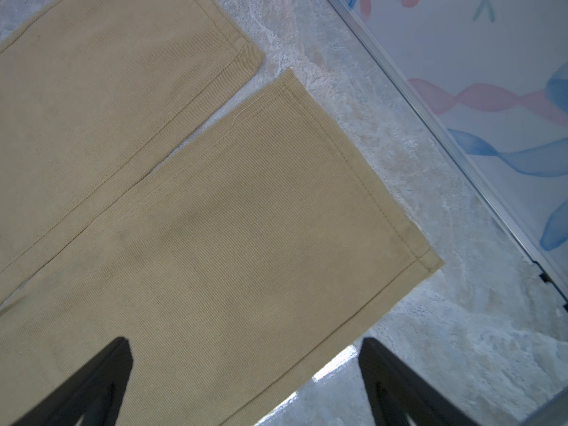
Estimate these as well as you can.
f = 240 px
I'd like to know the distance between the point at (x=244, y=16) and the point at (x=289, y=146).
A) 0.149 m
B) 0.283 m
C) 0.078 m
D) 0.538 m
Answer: A) 0.149 m
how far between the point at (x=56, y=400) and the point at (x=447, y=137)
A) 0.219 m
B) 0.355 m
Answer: B) 0.355 m
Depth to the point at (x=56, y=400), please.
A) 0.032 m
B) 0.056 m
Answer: B) 0.056 m
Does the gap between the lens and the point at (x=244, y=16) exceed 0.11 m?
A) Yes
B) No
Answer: A) Yes
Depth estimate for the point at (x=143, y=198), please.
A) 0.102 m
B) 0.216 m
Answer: B) 0.216 m
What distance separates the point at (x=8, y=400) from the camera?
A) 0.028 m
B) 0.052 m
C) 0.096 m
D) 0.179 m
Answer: D) 0.179 m
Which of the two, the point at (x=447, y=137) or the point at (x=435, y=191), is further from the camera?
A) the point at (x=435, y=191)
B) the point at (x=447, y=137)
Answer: B) the point at (x=447, y=137)
